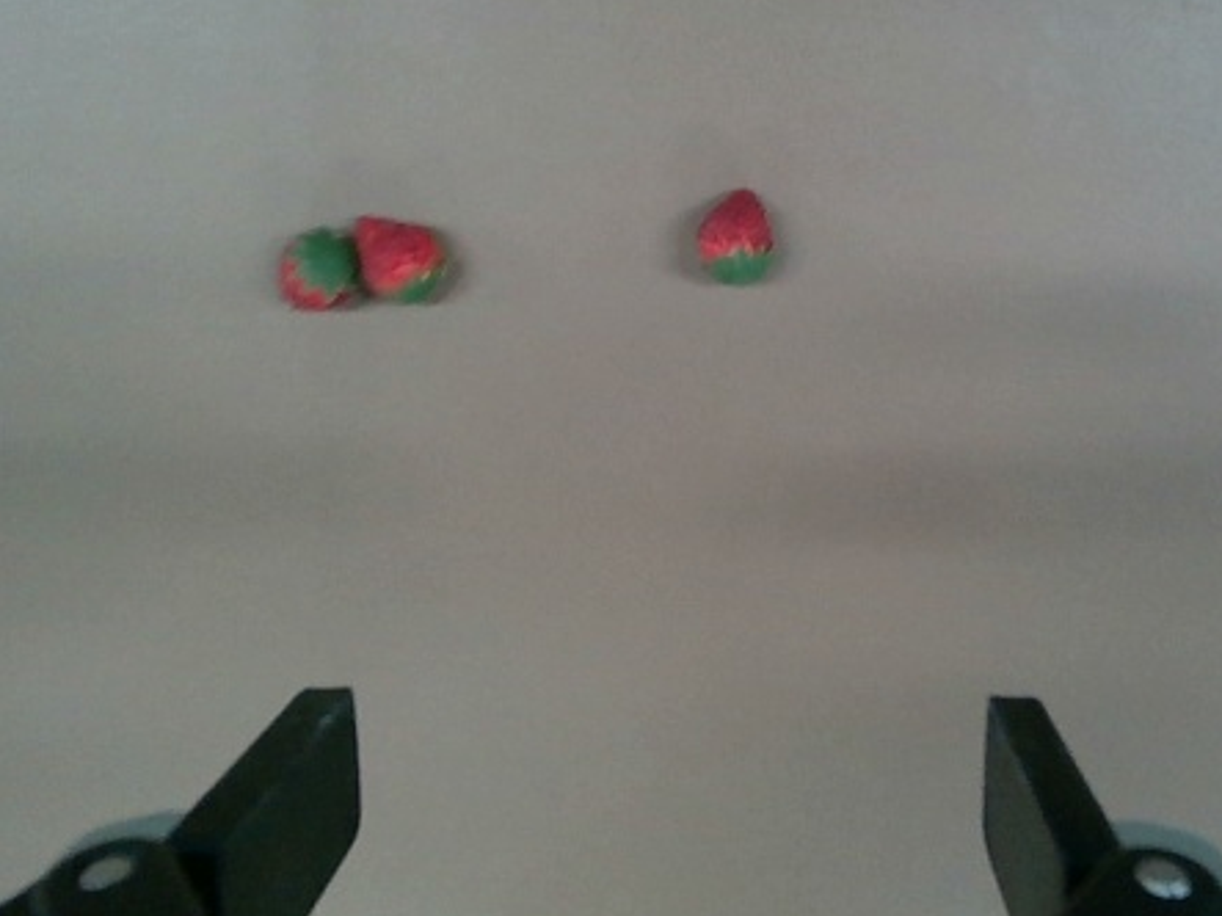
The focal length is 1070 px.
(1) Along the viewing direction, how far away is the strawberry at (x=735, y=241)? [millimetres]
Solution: 430 millimeters
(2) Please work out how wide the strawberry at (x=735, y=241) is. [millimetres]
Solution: 29 millimeters
